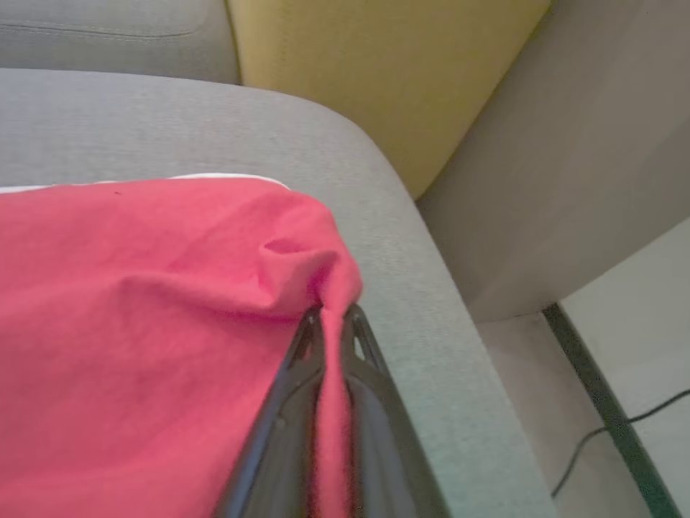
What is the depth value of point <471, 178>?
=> About 54.5 cm.
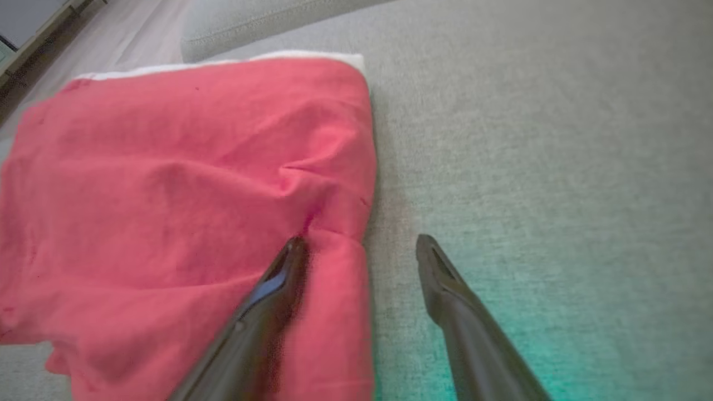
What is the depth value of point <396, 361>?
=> About 9.9 cm.
